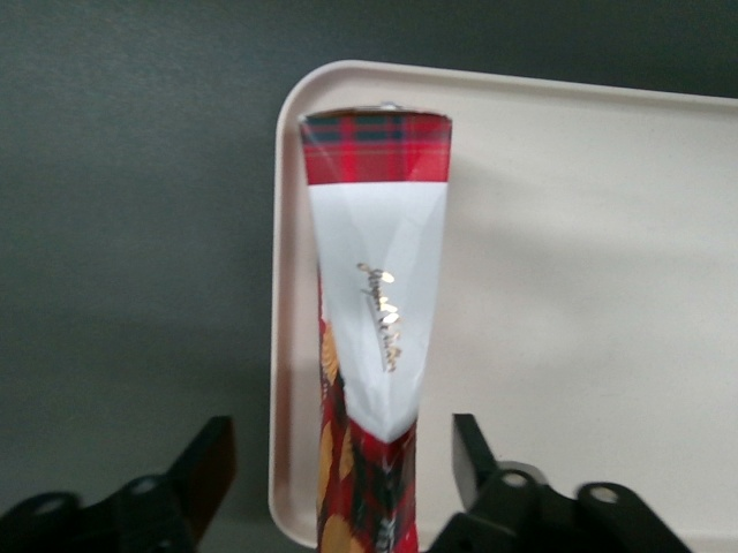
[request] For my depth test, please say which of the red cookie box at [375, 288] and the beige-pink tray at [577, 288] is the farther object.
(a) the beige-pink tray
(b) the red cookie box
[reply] a
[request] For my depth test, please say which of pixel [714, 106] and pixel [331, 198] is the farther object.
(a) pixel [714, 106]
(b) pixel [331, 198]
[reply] a
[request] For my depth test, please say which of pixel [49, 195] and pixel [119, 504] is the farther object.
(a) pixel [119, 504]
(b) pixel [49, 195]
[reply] b
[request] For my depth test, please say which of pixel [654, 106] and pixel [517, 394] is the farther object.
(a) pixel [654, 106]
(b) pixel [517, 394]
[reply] b
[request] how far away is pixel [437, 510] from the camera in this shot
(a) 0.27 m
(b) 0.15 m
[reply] a
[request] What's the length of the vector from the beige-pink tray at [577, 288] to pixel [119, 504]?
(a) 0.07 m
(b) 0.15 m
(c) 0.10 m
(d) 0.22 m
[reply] d
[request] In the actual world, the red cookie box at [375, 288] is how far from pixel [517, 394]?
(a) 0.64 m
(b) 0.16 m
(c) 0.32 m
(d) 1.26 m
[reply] b
